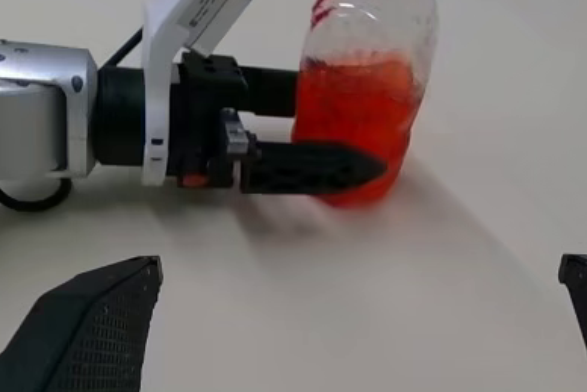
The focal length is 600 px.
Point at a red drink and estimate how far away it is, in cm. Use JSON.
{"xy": [354, 105], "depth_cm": 31.6}
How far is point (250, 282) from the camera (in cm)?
30.6
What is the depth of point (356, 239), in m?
0.339
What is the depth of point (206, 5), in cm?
28.2
